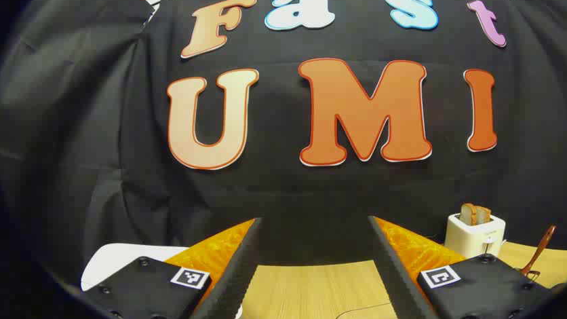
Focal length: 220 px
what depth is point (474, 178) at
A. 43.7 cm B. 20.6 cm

A.

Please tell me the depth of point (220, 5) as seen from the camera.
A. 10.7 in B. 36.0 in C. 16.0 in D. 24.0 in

D.

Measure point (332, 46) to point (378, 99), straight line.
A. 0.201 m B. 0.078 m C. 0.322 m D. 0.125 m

A.

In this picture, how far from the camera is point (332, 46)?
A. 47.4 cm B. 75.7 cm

A.

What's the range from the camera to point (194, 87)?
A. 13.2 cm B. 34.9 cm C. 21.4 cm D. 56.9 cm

D.

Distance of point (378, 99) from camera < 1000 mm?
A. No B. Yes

B.

